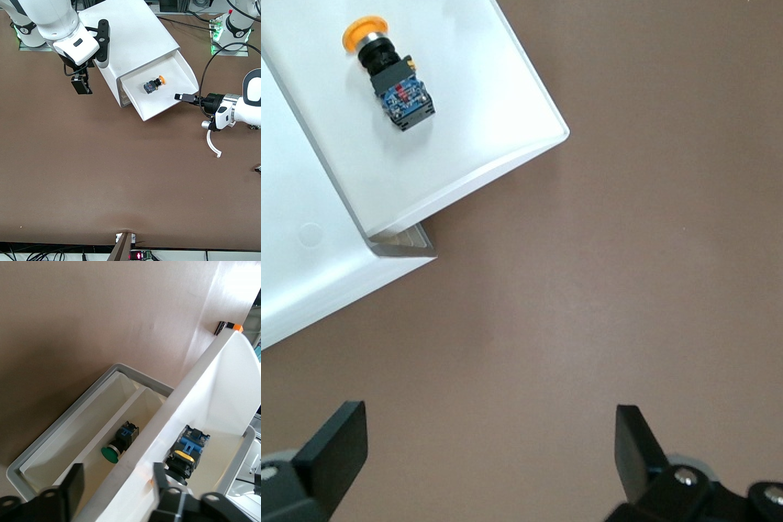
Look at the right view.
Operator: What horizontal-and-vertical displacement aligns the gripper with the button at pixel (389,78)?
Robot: Adjust 9.0 cm to the left and 17.9 cm up.
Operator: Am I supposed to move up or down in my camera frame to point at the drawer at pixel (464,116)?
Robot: Go up to aim at the drawer at pixel (464,116).
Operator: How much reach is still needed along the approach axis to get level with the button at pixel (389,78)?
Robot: 18.3 cm from the fingertips.
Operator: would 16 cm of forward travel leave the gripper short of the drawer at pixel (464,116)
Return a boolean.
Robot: true
